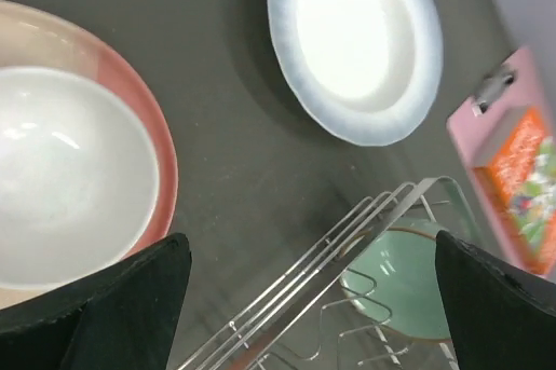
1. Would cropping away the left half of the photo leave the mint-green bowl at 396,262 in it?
yes
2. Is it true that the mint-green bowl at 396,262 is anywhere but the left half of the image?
yes
